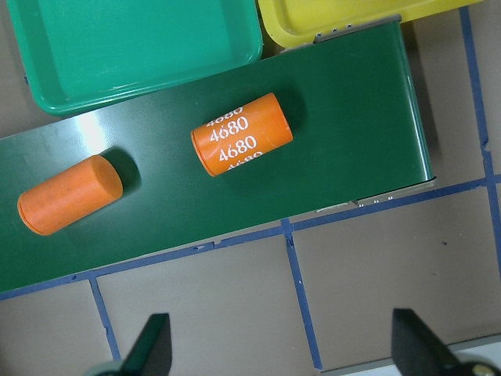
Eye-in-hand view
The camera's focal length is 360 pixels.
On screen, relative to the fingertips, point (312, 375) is lower.
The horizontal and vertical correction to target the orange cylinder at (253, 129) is 0.011 meters left and 0.090 meters up.
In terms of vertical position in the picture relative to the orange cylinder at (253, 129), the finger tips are further down.
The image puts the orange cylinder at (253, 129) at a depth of 0.304 meters.
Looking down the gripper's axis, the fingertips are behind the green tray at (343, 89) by 0.189 meters.
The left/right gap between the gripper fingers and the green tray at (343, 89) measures 0.071 meters right.
